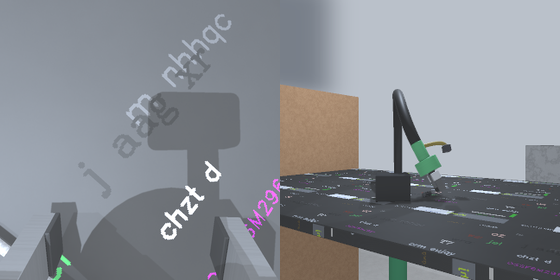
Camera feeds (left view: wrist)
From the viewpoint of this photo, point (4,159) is 140 millimeters away.
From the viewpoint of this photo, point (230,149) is 165 millimeters away.
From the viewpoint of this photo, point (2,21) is 152 millimeters away.
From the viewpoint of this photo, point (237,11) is 183 millimeters away.
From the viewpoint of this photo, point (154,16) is 170 millimeters away.
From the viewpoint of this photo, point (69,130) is 149 millimeters away.
